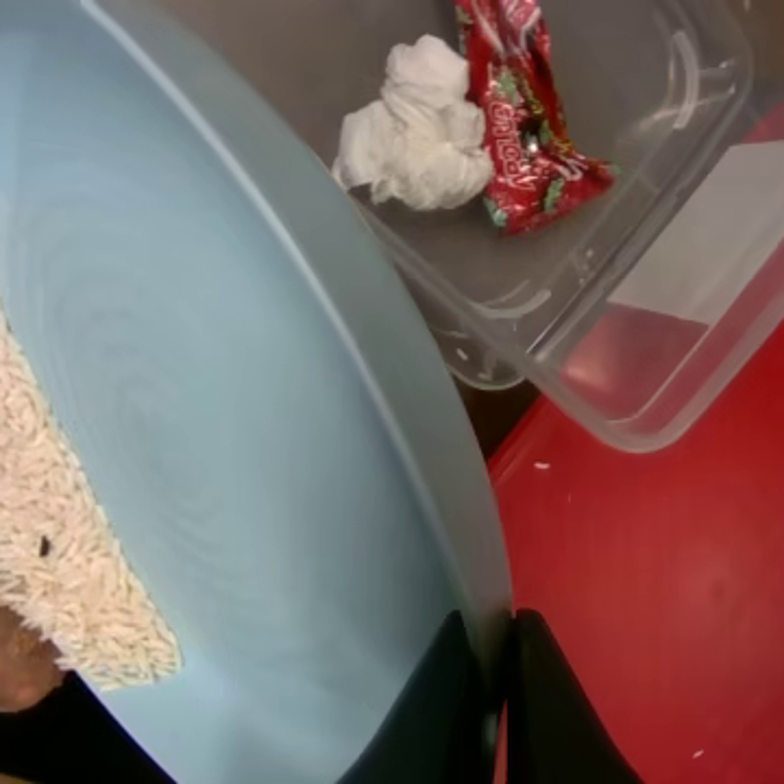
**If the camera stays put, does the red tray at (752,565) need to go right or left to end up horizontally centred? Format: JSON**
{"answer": "left"}

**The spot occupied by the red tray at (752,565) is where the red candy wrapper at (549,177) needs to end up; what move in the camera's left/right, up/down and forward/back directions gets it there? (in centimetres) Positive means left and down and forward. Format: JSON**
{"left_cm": -11.0, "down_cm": 16.7, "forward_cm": 9.6}

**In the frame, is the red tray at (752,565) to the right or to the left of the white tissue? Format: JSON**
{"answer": "right"}

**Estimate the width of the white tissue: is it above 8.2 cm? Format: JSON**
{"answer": false}

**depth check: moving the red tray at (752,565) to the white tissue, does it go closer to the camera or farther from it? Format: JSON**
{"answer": "closer"}

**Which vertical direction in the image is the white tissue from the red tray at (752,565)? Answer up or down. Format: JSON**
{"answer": "up"}

